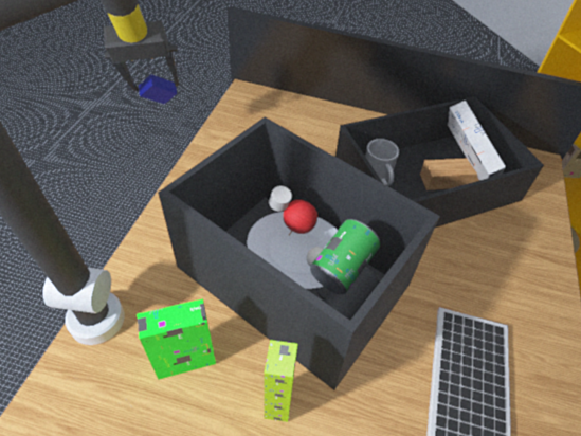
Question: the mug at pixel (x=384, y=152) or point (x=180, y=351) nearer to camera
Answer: Point (x=180, y=351)

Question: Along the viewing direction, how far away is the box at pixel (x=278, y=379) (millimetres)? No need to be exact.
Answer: ~618 millimeters

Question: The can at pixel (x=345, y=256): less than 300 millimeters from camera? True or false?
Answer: False

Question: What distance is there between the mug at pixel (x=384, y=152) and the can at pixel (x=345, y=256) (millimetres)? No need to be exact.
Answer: ~429 millimeters

